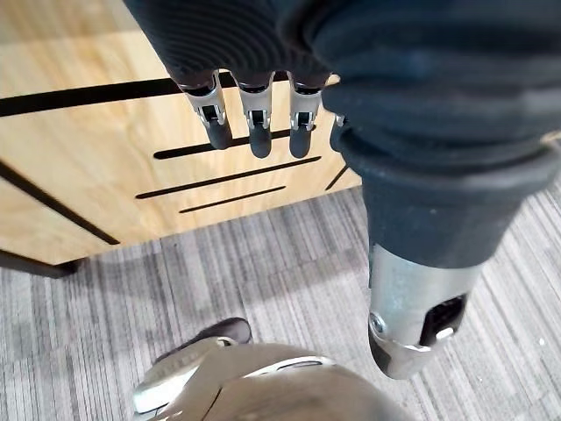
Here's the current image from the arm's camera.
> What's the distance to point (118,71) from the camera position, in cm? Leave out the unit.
20.9
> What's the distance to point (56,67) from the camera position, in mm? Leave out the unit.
190
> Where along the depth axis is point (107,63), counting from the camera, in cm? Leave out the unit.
20.0
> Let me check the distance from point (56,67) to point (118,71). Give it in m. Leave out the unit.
0.039
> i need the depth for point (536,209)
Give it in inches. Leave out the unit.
34.6
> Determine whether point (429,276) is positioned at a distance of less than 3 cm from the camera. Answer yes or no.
no
